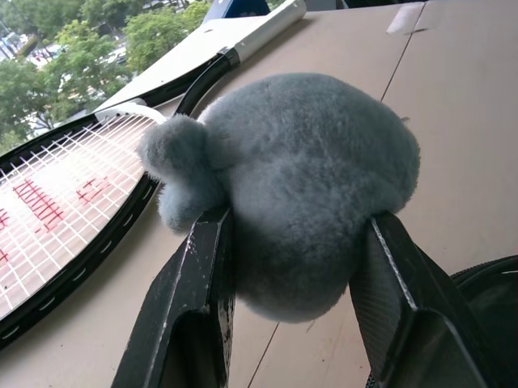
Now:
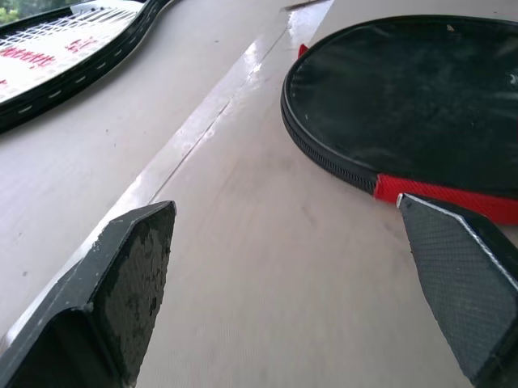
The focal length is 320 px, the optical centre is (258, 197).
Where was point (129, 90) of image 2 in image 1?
[126, 311]
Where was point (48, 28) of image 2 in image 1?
[70, 146]
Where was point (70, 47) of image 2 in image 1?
[82, 193]
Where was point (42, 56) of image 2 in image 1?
[52, 206]
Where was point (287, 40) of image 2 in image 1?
hidden
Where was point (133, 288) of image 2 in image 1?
on the gripper
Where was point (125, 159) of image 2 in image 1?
out of view
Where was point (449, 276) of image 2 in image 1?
on the gripper
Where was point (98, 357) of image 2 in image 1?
on the gripper
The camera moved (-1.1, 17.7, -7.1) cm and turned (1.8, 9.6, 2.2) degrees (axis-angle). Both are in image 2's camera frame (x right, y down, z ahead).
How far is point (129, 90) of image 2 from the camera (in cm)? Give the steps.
In image 1: (126, 311)
Lens distortion: small
With the camera's turn undone = (126, 311) rotated by (-1.8, -9.6, -2.2) degrees = (61, 340)
Parallax in y = 340 - 90 = 250 px
Pixels from centre = 340 - 197 = 143 px
Depth = (focal length * move down - pixels from centre * move ahead) / parallax = (320 * 17.7 - 143 * (-7.1)) / 250 = (5664 - (-1015.3)) / 250 = 6679.3 / 250 = 26.7 cm
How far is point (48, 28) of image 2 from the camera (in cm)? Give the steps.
In image 1: (70, 146)
Lens distortion: small
With the camera's turn undone = (70, 146) rotated by (-1.8, -9.6, -2.2) degrees = (-12, 160)
Parallax in y = 160 - 28 = 132 px
Pixels from centre = 160 - 197 = -37 px
Depth = (focal length * move down - pixels from centre * move ahead) / parallax = (320 * 17.7 - (-37) * (-7.1)) / 132 = (5664 - 262.7) / 132 = 5401.3 / 132 = 40.9 cm
